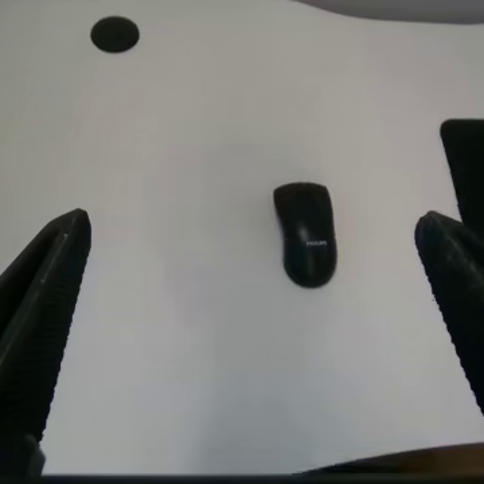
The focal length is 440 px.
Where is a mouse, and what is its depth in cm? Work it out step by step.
Position in the image: (305, 235)
Endpoints: (299, 182), (315, 287)
Apparent span = √((315 - 299)² + (287 - 182)²) = 106 px
Actual span ≈ 11.0 cm
Depth = focal length × actual span / apparent span = 440 × 11.0 / 106 = 45.7 cm
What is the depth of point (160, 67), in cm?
52.2
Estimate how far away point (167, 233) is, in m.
0.45
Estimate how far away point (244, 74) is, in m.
0.53
